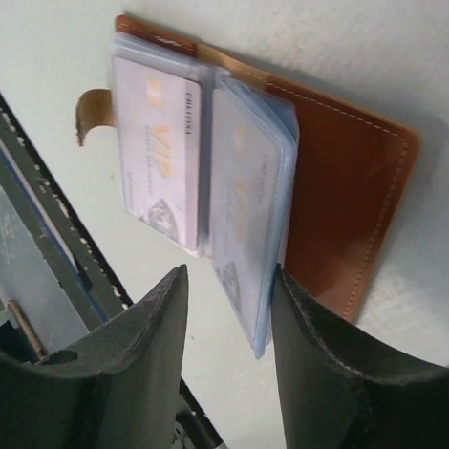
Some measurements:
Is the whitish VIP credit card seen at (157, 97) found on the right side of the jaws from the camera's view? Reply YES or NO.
NO

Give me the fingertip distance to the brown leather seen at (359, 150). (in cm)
6.2 cm

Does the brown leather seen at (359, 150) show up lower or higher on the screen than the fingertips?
higher

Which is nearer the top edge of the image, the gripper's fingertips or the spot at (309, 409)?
the gripper's fingertips

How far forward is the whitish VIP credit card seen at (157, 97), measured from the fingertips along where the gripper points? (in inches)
2.9 in

